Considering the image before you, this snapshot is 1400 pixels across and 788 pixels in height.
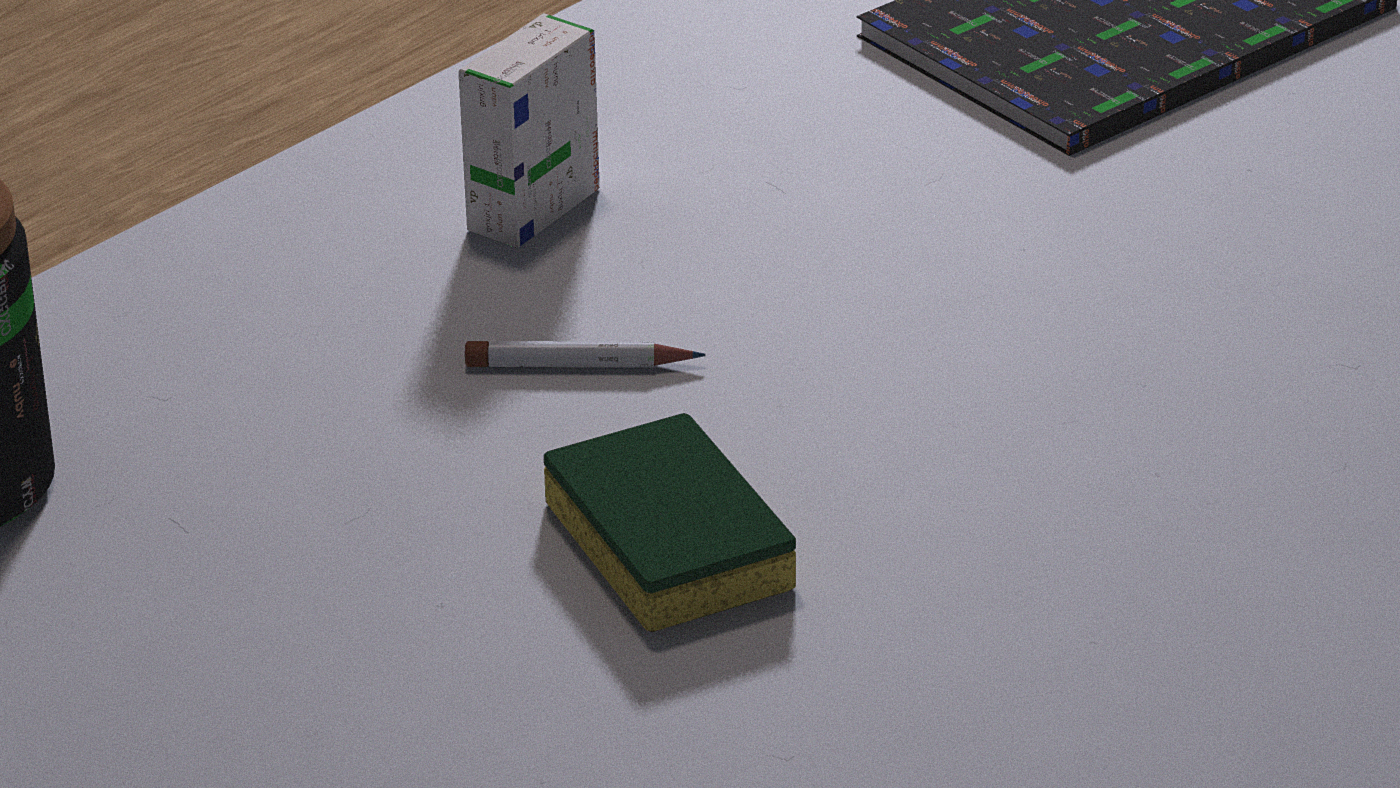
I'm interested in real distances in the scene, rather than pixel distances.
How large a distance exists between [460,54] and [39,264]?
510 millimetres

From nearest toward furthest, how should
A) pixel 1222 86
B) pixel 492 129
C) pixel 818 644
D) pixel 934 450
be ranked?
pixel 818 644, pixel 934 450, pixel 492 129, pixel 1222 86

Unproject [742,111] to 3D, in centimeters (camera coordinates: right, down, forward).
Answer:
(2.1, -14.0, 201.7)

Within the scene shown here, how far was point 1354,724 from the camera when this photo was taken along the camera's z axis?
1609 millimetres

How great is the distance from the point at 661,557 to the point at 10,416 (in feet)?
0.922

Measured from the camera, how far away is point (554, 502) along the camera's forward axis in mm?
1729

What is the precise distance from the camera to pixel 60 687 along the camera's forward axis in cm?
164.1

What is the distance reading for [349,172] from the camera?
1.974 metres

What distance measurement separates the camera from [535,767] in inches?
62.77

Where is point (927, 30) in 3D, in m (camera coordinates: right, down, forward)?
(0.115, -0.183, 2.059)

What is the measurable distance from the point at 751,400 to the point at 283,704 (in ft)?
0.934

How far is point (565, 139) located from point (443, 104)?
0.425ft

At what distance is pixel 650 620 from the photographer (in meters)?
1.660

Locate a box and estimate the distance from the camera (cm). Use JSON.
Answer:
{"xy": [529, 129], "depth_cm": 188.9}

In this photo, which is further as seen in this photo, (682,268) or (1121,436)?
(682,268)

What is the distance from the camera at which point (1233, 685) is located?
64.20 inches

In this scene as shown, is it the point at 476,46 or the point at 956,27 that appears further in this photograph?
the point at 476,46

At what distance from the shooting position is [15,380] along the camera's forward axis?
1700 mm
